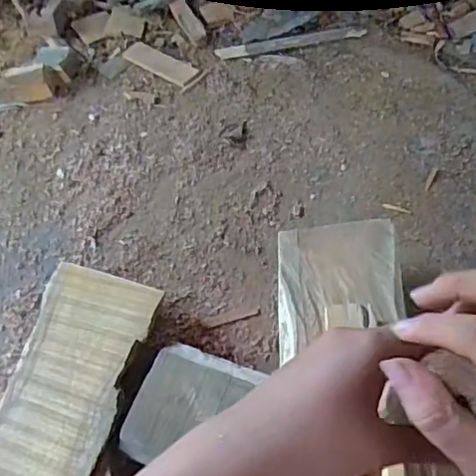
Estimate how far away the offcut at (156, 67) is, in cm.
95.8
